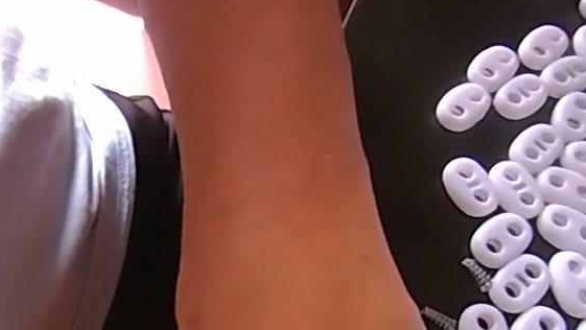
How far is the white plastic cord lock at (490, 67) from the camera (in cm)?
23.6
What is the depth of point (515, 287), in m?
0.198
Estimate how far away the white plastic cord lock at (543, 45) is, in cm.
24.5
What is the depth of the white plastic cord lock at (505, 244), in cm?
20.6
